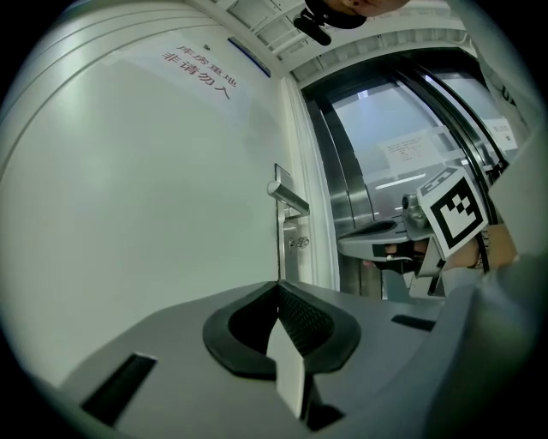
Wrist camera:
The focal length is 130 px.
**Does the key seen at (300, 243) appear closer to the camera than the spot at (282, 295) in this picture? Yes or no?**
No.

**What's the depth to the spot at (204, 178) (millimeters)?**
164 mm.

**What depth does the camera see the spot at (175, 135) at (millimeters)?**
133 mm.

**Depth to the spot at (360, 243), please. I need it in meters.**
0.148 m.

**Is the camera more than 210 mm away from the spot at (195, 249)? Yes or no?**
No.

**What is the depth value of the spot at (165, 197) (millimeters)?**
121 mm.

